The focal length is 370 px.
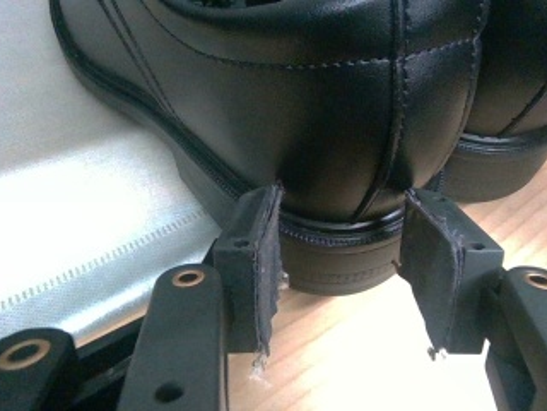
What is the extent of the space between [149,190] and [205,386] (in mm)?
136

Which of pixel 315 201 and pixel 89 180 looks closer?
pixel 315 201

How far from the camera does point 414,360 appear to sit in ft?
0.46

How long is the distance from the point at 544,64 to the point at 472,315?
0.323ft

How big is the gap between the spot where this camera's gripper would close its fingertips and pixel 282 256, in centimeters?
2.0

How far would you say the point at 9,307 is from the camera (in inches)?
5.66

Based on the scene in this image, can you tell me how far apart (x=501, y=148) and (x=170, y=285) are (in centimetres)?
13.9

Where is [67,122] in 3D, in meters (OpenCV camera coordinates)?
(-0.099, -0.040, 0.189)

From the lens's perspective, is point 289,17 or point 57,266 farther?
point 57,266

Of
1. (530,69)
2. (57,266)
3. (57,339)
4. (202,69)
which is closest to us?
(57,339)

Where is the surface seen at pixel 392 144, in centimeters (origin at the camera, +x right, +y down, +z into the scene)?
(2.7, -1.4, 8.3)

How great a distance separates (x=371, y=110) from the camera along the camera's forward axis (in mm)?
77

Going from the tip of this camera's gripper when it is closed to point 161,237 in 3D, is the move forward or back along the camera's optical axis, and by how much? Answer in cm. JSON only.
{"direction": "forward", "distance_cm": 4.8}

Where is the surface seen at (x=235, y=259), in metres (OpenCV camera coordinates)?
(-0.007, 0.010, 0.069)

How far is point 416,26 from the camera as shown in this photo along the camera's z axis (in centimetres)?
7.6

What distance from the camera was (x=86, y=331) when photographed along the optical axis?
138 mm

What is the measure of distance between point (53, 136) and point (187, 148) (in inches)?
3.43

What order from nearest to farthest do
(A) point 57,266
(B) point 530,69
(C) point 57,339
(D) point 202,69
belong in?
(C) point 57,339
(D) point 202,69
(B) point 530,69
(A) point 57,266

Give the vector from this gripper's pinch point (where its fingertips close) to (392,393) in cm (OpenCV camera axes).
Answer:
(2.4, 6.3, 2.3)

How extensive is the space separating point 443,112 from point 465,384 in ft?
0.35

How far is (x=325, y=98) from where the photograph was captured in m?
0.07

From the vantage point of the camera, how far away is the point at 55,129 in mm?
187

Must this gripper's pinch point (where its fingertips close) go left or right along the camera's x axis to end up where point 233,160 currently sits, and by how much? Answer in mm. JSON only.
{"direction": "left", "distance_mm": 31}

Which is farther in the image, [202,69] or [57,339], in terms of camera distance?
[202,69]

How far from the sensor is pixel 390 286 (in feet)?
0.51

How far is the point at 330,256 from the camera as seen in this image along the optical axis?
105 mm
